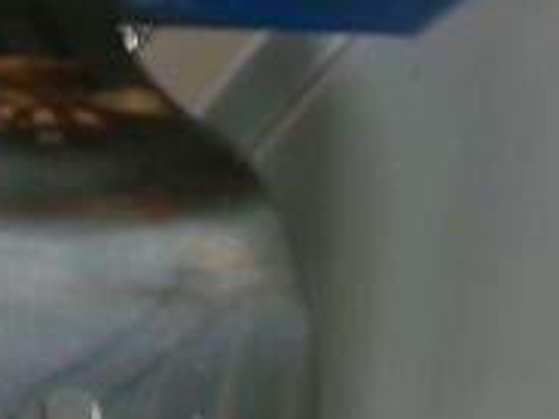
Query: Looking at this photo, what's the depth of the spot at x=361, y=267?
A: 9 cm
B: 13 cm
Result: B: 13 cm
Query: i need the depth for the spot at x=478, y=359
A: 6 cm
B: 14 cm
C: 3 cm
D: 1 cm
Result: B: 14 cm
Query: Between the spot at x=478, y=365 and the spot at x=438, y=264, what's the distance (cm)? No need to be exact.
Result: 2 cm
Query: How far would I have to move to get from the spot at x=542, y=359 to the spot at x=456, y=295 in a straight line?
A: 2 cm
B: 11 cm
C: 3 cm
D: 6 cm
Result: A: 2 cm
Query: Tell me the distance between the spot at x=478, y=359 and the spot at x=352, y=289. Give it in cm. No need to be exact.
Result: 2 cm
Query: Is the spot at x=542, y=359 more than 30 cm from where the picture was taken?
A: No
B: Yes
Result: A: No
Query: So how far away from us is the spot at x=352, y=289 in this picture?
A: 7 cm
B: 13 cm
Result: B: 13 cm
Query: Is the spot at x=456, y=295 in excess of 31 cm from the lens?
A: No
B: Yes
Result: A: No
